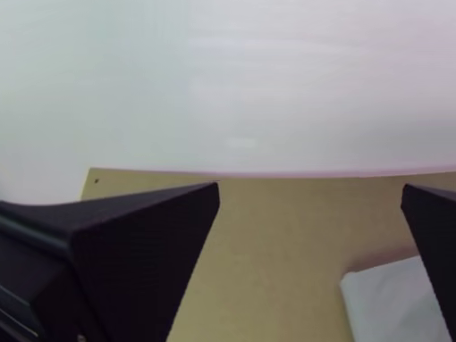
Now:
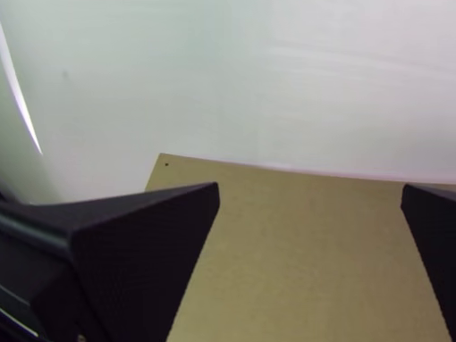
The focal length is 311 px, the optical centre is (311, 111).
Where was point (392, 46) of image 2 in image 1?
[324, 31]
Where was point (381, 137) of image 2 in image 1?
[323, 133]
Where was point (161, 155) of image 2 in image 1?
[91, 171]
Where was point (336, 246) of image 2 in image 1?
[281, 259]
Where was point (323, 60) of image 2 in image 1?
[241, 54]
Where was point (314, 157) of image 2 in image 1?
[250, 159]
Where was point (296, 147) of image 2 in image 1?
[228, 151]
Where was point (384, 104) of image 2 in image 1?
[322, 97]
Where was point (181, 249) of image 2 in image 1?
on the gripper
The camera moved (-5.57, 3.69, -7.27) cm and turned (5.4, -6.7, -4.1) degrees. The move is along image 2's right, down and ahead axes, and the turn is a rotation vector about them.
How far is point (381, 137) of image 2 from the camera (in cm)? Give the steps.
Same point in image 1: (323, 133)
Lens distortion: small
With the camera's turn undone = (323, 133) rotated by (-5.4, 6.7, 4.1) degrees = (357, 165)
Disparity in y = 165 − 137 = 28 px
Pixels from centre = 165 − 111 = 54 px
Depth = (focal length × move down − pixels from centre × move ahead) / disparity = (311 × 3.69 − 54 × (-7.27)) / 28 = (1147.59 − (-392.58)) / 28 = 1540.17 / 28 = 55.0 cm
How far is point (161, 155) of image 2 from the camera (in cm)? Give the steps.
Same point in image 1: (91, 171)
Lens distortion: too large to triangulate
Depth ≈ 56.1 cm
